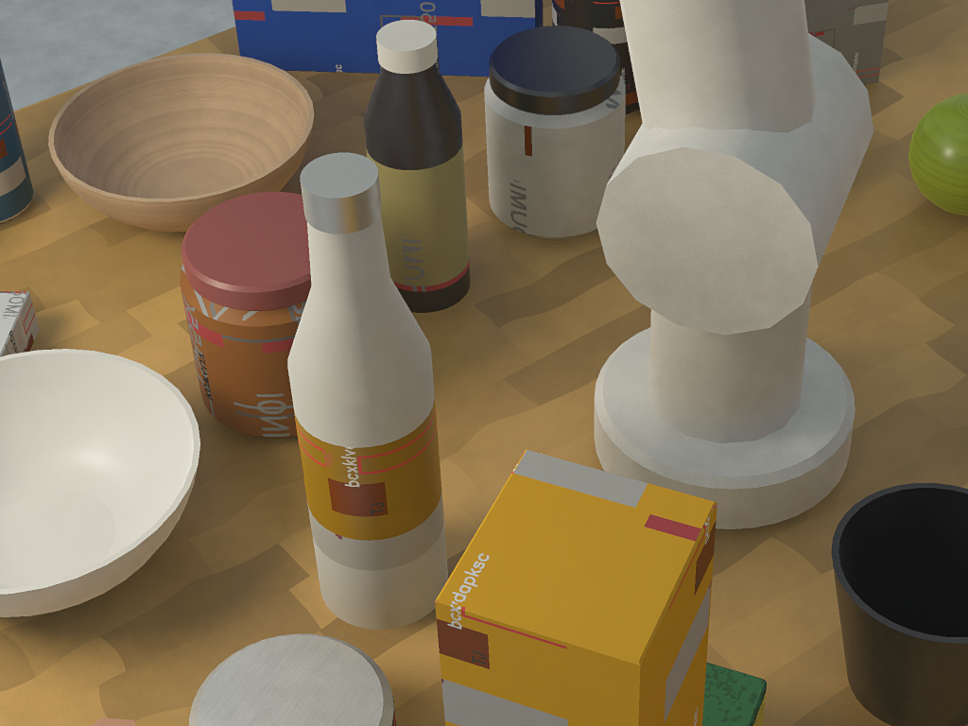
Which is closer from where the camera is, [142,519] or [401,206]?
[142,519]

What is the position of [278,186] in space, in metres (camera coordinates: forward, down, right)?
(1.027, -0.100, -0.117)

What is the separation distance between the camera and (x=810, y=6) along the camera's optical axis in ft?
3.585

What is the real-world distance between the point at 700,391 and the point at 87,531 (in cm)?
30.1

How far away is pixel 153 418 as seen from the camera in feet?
2.888

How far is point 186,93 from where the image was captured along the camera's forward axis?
3.649 feet

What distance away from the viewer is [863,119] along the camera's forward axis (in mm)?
799

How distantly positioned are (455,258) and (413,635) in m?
0.239

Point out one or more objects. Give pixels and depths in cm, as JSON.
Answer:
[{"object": "bottle", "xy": [419, 169], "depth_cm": 92.5}, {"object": "bowl", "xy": [181, 137], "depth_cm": 111.0}]

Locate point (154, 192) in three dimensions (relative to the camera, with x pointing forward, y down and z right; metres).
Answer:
(1.076, -0.102, -0.197)

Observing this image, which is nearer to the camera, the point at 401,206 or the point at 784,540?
the point at 784,540

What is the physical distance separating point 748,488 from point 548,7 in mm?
501

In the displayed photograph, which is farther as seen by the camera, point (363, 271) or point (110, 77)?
point (110, 77)

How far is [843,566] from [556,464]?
0.697 ft

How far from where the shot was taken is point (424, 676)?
798 mm

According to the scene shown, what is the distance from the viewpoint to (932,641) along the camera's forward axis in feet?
2.318

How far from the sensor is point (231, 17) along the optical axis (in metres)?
2.774

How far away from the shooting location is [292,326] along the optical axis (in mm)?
864
